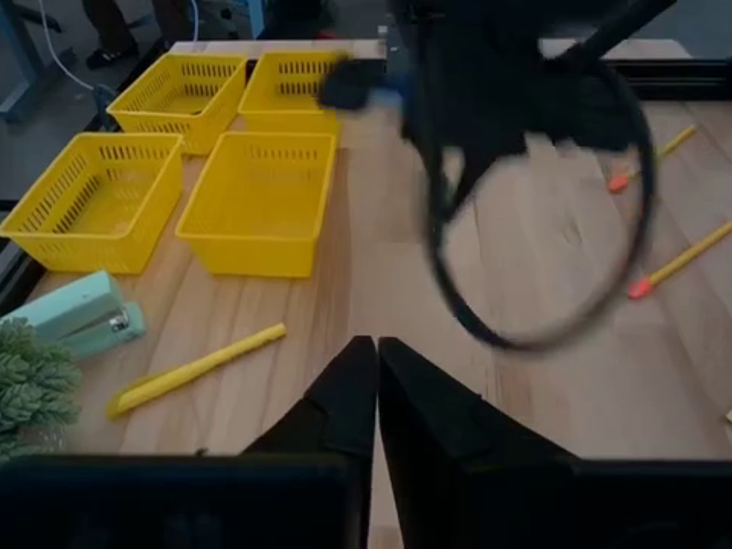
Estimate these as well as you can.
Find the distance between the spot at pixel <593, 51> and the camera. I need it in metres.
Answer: The spot at pixel <593, 51> sits about 0.590 metres away.
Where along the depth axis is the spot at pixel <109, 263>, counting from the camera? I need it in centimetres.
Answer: 40.5 centimetres.
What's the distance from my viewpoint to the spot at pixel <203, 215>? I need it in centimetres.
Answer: That's 41.8 centimetres.
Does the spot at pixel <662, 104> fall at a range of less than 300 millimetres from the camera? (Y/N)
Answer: N
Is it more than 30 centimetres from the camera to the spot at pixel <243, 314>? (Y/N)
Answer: Y
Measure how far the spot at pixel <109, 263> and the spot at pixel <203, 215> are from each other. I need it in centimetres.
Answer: About 8.9 centimetres apart.
